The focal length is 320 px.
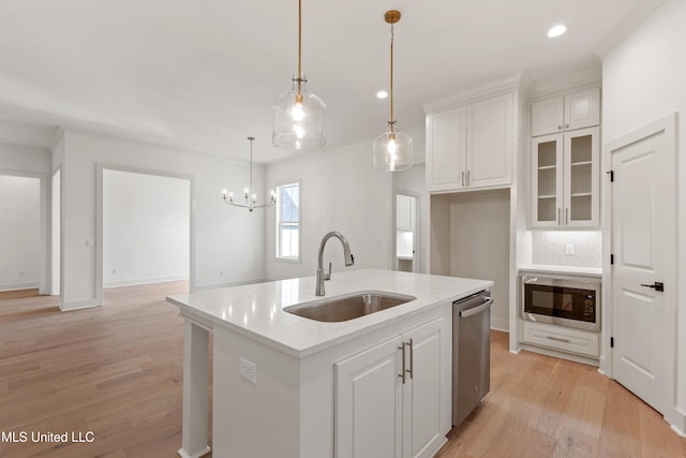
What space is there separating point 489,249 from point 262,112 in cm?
355

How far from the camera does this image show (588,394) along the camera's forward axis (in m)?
2.56

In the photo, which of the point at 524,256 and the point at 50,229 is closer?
the point at 524,256

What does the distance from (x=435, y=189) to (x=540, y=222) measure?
3.94 feet

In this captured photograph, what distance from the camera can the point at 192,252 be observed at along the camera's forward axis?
252 inches

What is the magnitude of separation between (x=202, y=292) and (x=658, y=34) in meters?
3.63

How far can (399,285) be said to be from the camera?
2283 millimetres

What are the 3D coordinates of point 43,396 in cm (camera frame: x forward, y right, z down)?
(248, -236, 132)

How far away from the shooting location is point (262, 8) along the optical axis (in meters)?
2.27

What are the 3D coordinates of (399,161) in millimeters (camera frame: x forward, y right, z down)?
(2658, 474, -569)

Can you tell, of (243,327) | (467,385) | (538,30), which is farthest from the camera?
(538,30)

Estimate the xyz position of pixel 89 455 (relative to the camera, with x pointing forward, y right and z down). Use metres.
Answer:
(1.84, -1.48, 1.32)

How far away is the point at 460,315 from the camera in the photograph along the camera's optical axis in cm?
200

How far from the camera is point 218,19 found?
2395mm

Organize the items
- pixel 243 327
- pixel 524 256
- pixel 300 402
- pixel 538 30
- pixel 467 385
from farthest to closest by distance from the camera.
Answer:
pixel 524 256
pixel 538 30
pixel 467 385
pixel 243 327
pixel 300 402

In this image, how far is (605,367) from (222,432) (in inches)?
130

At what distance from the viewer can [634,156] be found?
2529 mm

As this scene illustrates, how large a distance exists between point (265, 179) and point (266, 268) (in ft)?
7.08

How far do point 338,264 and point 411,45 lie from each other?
4.04 metres

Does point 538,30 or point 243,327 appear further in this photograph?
point 538,30

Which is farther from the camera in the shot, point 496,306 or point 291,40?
point 496,306

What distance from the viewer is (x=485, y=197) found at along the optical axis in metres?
4.15

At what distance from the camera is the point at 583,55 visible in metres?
2.90
